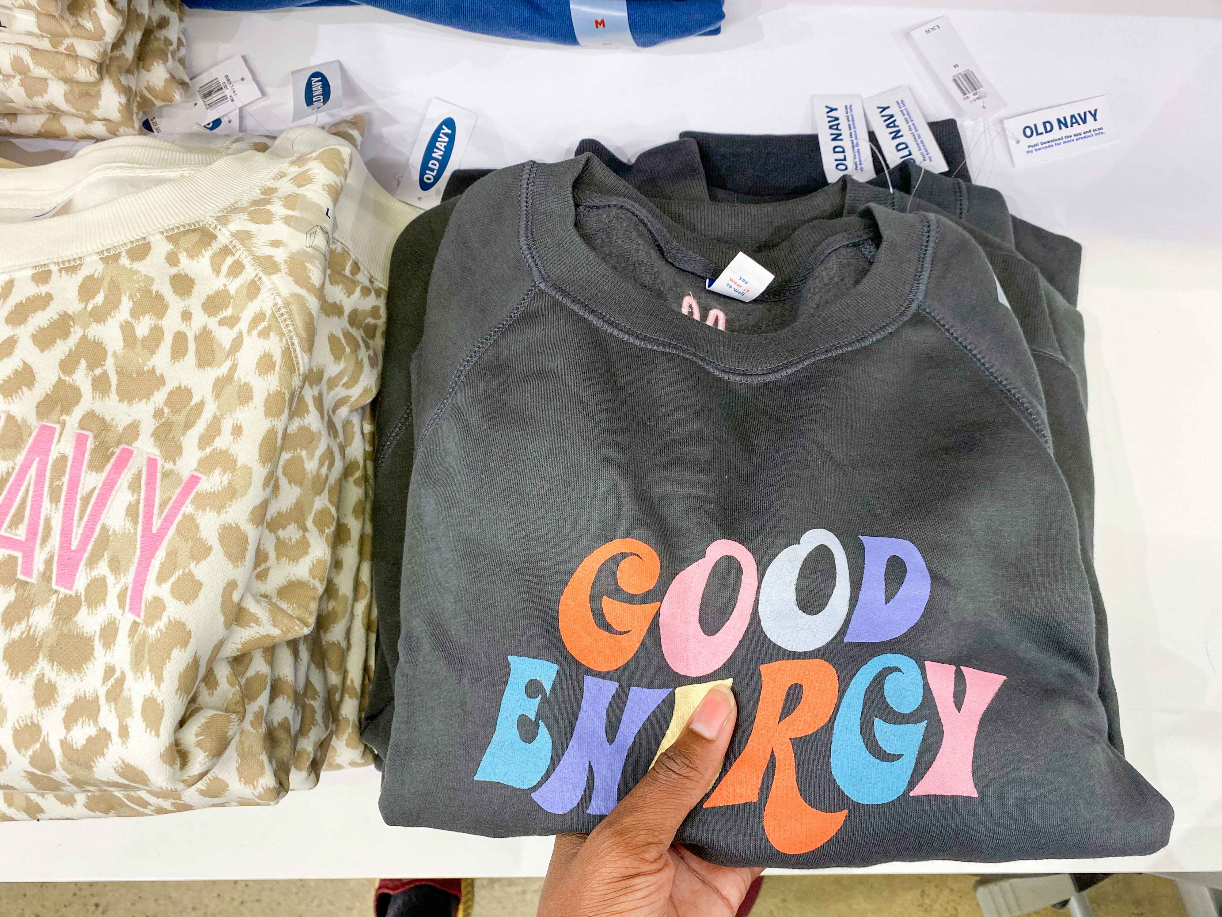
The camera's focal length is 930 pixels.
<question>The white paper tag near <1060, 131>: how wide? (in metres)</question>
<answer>0.031</answer>
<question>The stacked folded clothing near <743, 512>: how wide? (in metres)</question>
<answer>0.370</answer>
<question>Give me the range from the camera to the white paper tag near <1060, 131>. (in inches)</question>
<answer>21.9</answer>
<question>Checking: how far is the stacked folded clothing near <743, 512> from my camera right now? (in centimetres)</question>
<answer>43.2</answer>
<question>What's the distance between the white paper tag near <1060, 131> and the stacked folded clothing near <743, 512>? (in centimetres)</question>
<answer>32.6</answer>
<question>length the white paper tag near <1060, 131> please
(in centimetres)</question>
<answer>6.4</answer>
